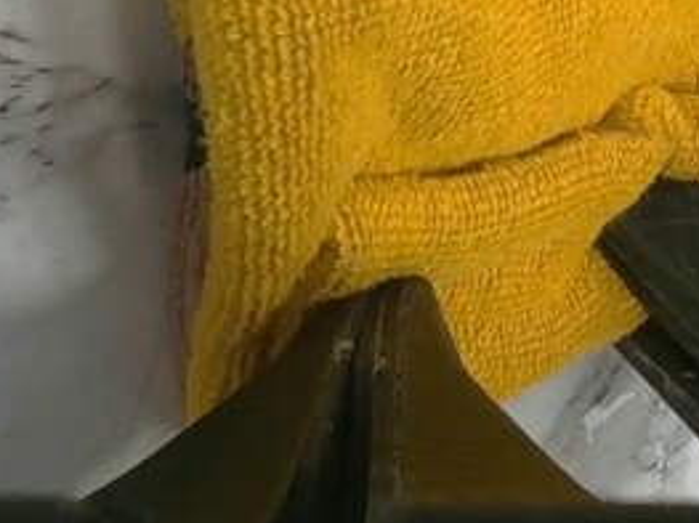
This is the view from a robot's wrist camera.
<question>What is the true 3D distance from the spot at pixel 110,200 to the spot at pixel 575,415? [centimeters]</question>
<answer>12.7</answer>
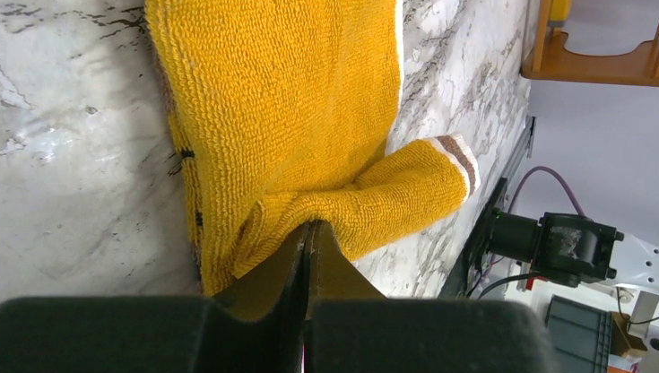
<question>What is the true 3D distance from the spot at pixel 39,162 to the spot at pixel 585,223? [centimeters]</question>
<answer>55.5</answer>
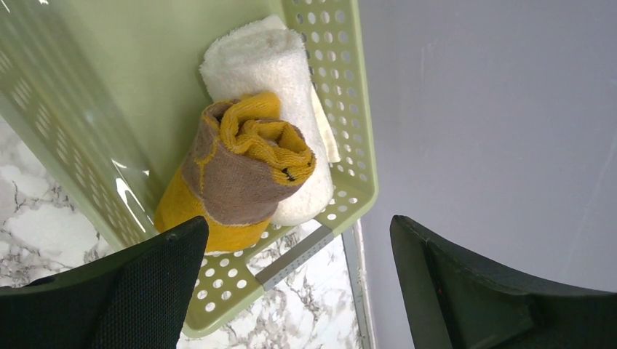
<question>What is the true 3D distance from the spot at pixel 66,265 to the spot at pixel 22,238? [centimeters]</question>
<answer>3.5</answer>
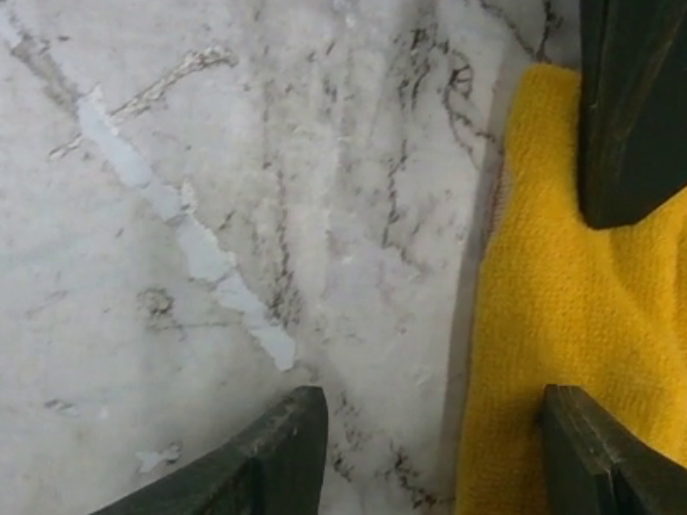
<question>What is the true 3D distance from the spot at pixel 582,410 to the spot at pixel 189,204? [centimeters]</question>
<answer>8.4</answer>
